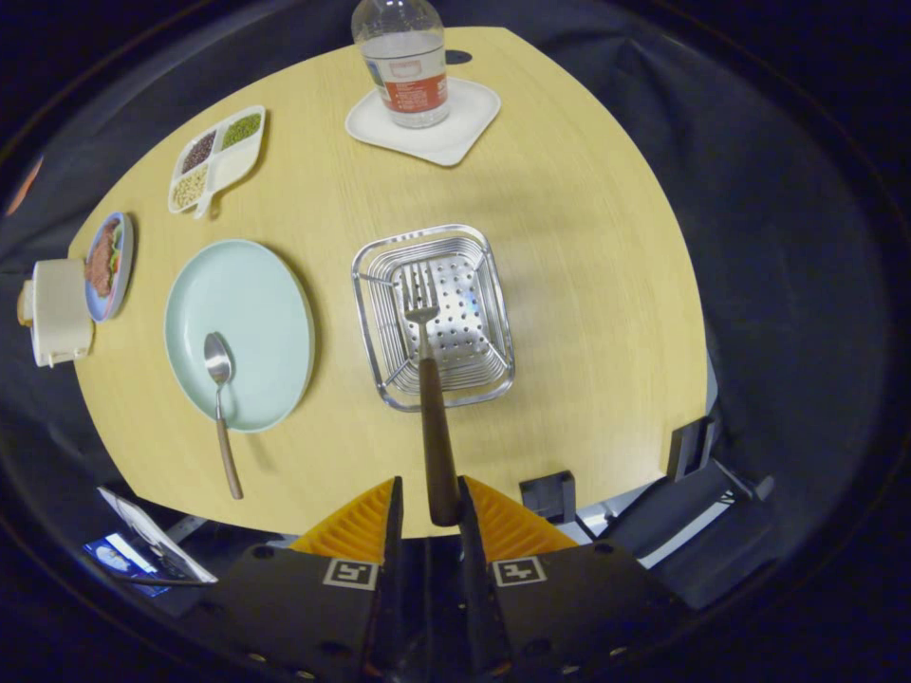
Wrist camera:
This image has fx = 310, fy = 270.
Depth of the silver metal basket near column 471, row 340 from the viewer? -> 0.244 m
